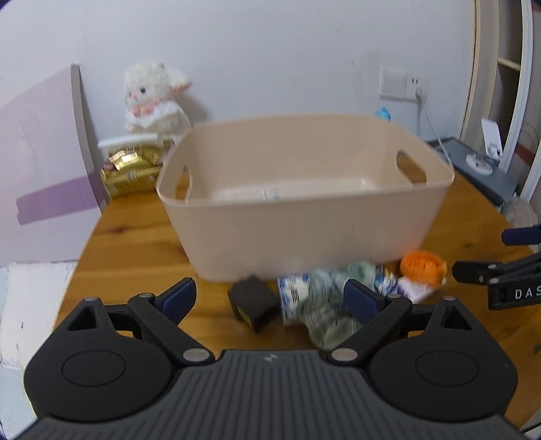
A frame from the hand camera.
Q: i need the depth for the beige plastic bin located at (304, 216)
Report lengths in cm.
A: 19.0
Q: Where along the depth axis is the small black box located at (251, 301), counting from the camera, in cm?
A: 21.5
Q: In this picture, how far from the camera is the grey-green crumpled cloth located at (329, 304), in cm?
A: 19.9
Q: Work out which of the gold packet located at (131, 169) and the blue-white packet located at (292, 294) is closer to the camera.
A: blue-white packet
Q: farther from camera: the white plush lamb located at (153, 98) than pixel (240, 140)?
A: Yes.
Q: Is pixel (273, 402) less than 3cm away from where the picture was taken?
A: No.
